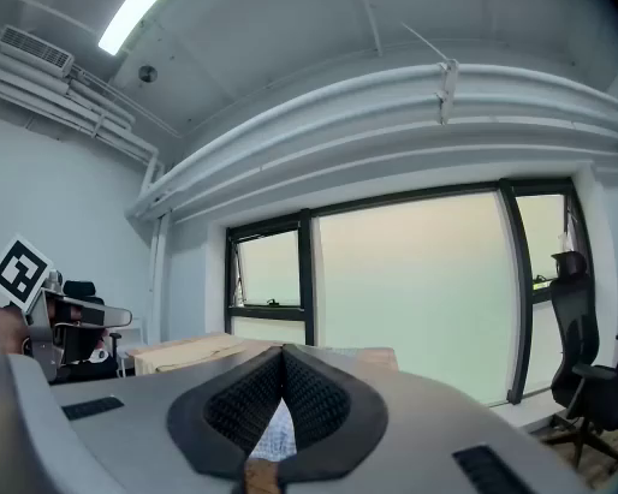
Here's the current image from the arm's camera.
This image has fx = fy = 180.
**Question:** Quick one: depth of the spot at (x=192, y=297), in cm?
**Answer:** approximately 155.2 cm

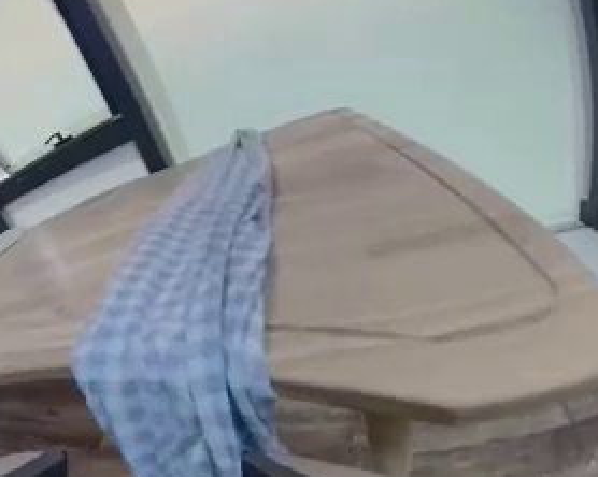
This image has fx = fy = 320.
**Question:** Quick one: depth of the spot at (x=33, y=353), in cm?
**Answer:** approximately 20.5 cm

